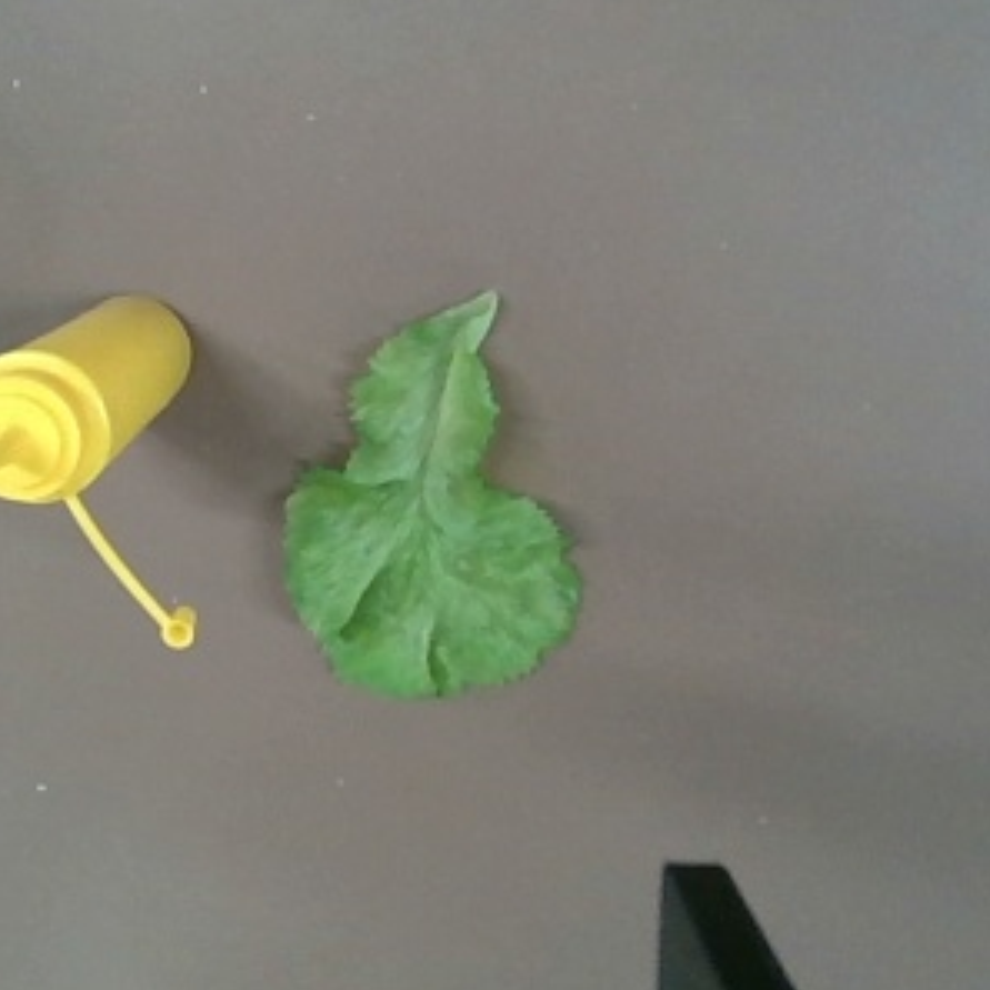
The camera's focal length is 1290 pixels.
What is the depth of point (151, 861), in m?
0.58
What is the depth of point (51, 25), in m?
0.50
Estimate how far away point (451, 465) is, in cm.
50.5
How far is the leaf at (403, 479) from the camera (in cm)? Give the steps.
Real span: about 14.2 cm
Edges: (370, 365), (464, 688)
Span in pixels = sqrt((464 - 370)^2 + (688 - 365)^2) = 336 px
Distance = focal length * real span / span in pixels = 1290 * 14.2 / 336 = 54.5 cm
